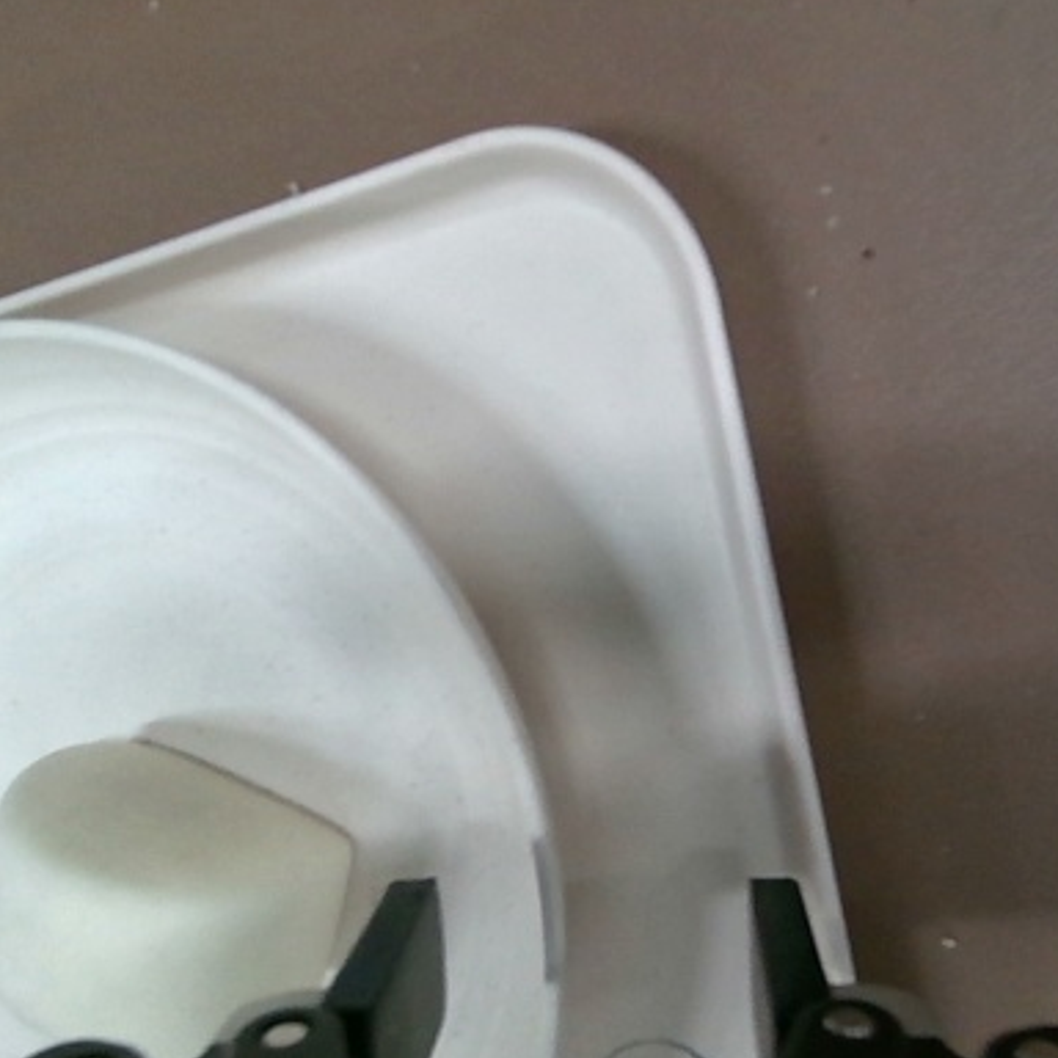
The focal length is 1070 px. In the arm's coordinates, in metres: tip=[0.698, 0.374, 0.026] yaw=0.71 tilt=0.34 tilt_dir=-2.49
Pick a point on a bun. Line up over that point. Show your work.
Bun: pixel (163, 885)
Going straight down, the gripper lands at: (645, 872)
Offset right in the picture: about -0.068 m
Offset up in the picture: about 0.005 m
Picture right, in the arm's axes = (cos(yaw), sin(yaw)) = (cos(0.71), sin(0.71)) = (0.758, 0.652)
Picture up, in the arm's axes = (-sin(yaw), cos(yaw)) = (-0.652, 0.758)
Move = offset right * picture right + offset up * picture up = -0.068 * (0.758, 0.652) + 0.005 * (-0.652, 0.758) = (-0.055, -0.041) m
New position = tip + move = (0.698, 0.374) + (-0.055, -0.041) = (0.643, 0.333) m
Length of the move = sqrt((-0.055)^2 + (-0.041)^2) = 0.069 m
Lined up already (within 0.02 m)? 0.069 >= 0.02, so no
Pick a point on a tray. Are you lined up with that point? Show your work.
Tray: pixel (604, 431)
Going straight down, the gripper lands at: (645, 872)
Offset right in the picture: about -0.005 m
Offset up in the picture: about 0.077 m
Picture right, in the arm's axes = (cos(yaw), sin(yaw)) = (cos(0.71), sin(0.71)) = (0.758, 0.652)
Picture up, in the arm's axes = (-sin(yaw), cos(yaw)) = (-0.652, 0.758)
Move = offset right * picture right + offset up * picture up = -0.005 * (0.758, 0.652) + 0.077 * (-0.652, 0.758) = (-0.054, 0.055) m
New position = tip + move = (0.698, 0.374) + (-0.054, 0.055) = (0.644, 0.429) m
Length of the move = sqrt((-0.054)^2 + 0.055^2) = 0.077 m
Lined up (within 0.02 m)? 0.077 >= 0.02, so no
